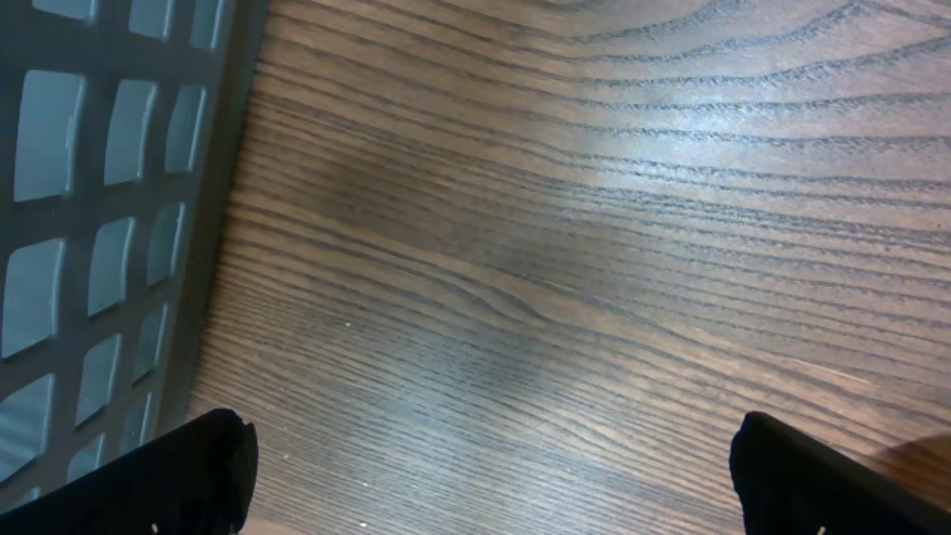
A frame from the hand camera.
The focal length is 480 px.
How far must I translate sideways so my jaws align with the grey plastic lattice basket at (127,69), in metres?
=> Left: 0.078 m.
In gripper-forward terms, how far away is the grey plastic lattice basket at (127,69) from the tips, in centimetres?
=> 4.5 cm.
